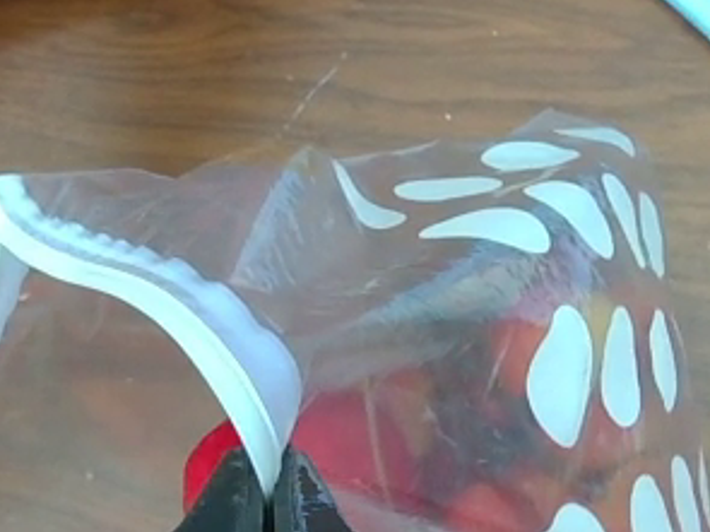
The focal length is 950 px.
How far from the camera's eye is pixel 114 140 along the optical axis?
0.428 metres

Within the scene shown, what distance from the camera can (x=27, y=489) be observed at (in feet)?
1.372

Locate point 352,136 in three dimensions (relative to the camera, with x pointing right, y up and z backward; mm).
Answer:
(-2, 54, -404)

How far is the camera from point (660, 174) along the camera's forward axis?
1.230 feet

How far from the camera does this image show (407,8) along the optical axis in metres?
0.405

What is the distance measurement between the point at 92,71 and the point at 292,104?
0.323 ft

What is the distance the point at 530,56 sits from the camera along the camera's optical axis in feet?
1.284

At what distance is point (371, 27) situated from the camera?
40.8cm

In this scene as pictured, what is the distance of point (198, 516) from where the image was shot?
0.110 meters

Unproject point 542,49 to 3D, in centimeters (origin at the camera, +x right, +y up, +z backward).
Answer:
(7.3, 8.5, -39.1)

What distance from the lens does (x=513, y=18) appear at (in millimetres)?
395

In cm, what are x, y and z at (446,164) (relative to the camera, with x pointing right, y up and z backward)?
(3.6, 4.0, -38.7)

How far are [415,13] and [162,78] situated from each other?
0.114 m

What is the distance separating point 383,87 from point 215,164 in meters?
0.077

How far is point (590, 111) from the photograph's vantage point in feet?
1.259

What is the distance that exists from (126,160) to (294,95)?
0.269ft

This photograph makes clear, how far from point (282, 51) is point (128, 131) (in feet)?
0.256
